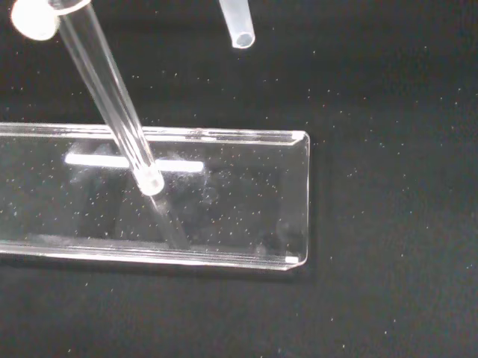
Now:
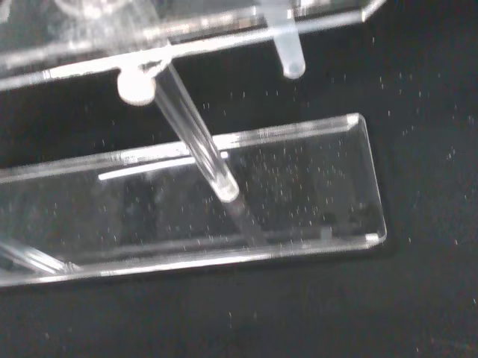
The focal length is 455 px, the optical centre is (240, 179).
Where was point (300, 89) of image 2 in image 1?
[253, 97]
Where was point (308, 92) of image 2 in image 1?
[260, 101]
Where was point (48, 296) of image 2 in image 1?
out of view
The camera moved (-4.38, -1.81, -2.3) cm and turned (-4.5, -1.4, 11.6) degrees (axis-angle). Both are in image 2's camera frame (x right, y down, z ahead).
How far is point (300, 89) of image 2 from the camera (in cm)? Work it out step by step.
Match in image 1: (253, 97)
Lens distortion: small
Without the rotation = (253, 97) rotated by (4.5, 1.4, -11.6) degrees = (244, 58)
Shift in x = 244 - 300 = -56 px
Pixels from centre = 244 - 240 = 4 px
Depth = (focal length × move right - pixels from centre × move ahead) / shift = (455 × (-4.38) - 4 × (-2.3)) / (-56) = (-1992.9 - (-9.2)) / (-56) = -1983.7 / (-56) = 35.4 cm
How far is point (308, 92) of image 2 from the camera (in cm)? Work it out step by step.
Match in image 1: (260, 101)
Lens distortion: small
Without the rotation = (260, 101) rotated by (4.5, 1.4, -11.6) degrees = (251, 60)
Shift in x = 251 - 308 = -57 px
Pixels from centre = 251 - 240 = 11 px
Depth = (focal length × move right - pixels from centre × move ahead) / shift = (455 × (-4.38) - 11 × (-2.3)) / (-57) = (-1992.9 - (-25.3)) / (-57) = -1967.6 / (-57) = 34.5 cm
